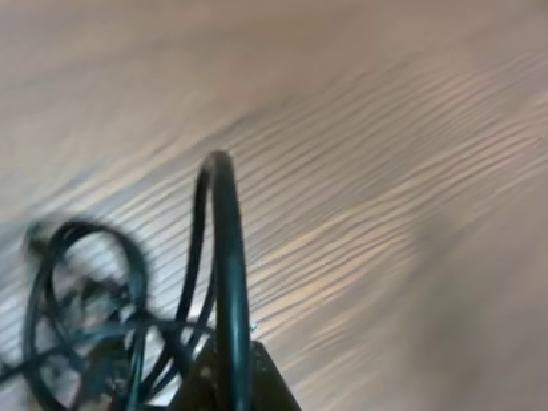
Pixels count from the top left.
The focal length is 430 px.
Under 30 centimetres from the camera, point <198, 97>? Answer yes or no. No.
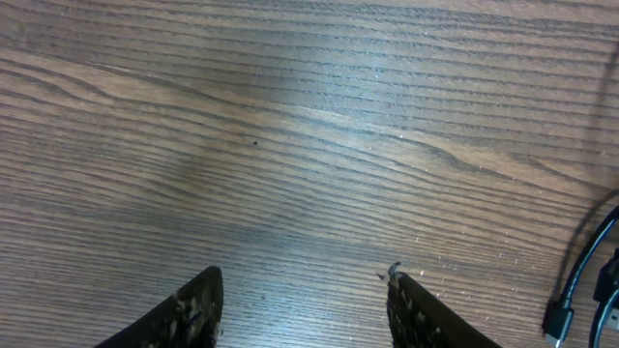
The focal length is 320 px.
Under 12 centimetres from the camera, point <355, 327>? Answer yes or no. No.
